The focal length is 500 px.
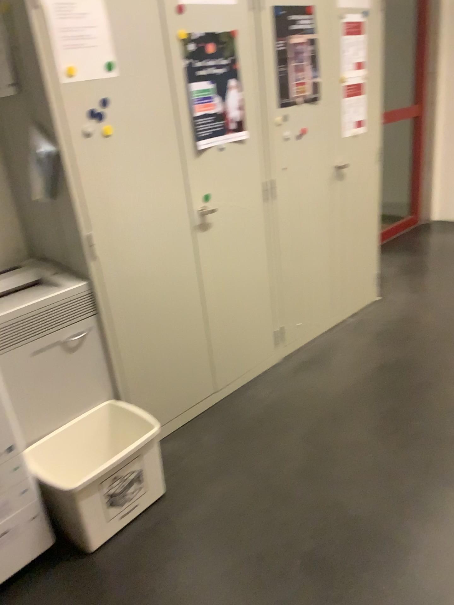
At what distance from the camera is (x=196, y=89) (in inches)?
78.3

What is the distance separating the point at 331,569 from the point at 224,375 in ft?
3.56

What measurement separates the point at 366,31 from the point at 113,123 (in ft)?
5.72

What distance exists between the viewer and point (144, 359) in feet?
6.90

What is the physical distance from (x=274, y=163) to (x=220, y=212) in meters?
0.42

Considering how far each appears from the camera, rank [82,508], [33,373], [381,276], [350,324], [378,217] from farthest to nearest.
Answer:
[378,217], [381,276], [350,324], [33,373], [82,508]

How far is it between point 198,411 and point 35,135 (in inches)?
54.7

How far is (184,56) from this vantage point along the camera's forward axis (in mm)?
1911

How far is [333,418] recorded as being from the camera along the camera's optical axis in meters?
2.24

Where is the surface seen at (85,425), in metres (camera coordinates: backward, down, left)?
(-1.95, 0.51, 0.55)

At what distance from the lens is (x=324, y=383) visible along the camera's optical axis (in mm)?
2518

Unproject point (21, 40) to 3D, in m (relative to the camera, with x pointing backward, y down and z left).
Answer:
(-1.58, -0.81, 0.65)

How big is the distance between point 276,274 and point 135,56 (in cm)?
127

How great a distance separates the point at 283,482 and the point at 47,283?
117cm

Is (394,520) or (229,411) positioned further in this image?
(229,411)

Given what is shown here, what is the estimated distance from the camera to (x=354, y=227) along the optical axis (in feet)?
10.0

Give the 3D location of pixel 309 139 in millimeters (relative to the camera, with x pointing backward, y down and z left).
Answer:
(-2574, -806, -431)

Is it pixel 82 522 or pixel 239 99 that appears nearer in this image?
pixel 82 522

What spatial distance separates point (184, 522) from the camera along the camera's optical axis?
1.79 meters

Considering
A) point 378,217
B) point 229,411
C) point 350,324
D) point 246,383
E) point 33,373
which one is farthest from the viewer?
point 378,217

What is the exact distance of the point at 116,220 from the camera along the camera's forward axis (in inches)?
73.3

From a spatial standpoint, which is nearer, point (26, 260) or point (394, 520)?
point (394, 520)

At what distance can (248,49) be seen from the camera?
2.14m
